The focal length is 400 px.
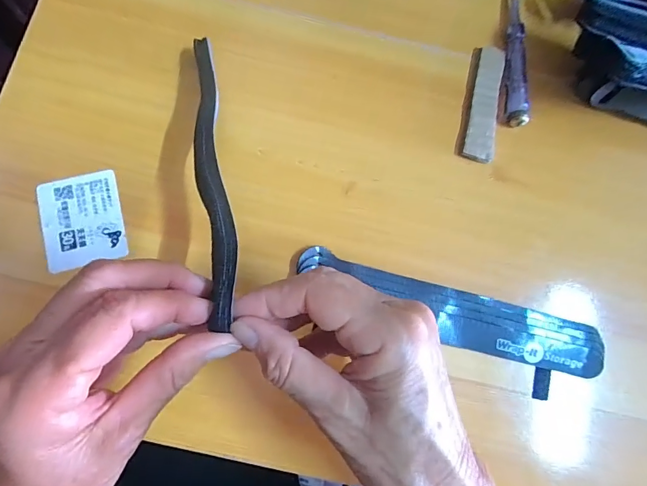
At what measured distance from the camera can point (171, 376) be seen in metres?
0.168

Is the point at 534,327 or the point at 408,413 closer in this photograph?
the point at 408,413

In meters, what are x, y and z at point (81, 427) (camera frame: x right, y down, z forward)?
(-0.089, 0.068, 0.146)

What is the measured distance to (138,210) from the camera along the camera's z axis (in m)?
0.259

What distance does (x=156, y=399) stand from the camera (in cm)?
16.6

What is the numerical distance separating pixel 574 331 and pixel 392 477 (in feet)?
0.561

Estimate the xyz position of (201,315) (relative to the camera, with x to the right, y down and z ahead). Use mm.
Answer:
(-55, 32, 177)

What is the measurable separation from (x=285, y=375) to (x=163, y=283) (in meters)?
0.068

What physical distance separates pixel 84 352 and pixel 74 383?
11mm

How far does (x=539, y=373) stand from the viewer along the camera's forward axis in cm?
25.5

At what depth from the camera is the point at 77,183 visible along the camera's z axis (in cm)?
26.1

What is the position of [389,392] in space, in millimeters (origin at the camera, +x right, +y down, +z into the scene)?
(25, 57, 151)

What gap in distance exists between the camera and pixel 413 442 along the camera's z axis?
0.149 m

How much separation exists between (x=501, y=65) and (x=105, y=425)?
0.318 m

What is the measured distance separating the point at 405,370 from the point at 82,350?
0.117 m

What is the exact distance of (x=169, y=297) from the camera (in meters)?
0.167

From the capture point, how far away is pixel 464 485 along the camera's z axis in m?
0.154

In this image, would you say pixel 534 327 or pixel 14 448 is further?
pixel 534 327

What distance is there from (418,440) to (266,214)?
174 mm

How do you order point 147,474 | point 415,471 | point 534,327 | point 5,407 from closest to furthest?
point 5,407 < point 415,471 < point 534,327 < point 147,474

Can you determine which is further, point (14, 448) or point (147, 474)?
point (147, 474)

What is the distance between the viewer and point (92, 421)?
150mm

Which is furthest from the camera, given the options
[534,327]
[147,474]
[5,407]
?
[147,474]
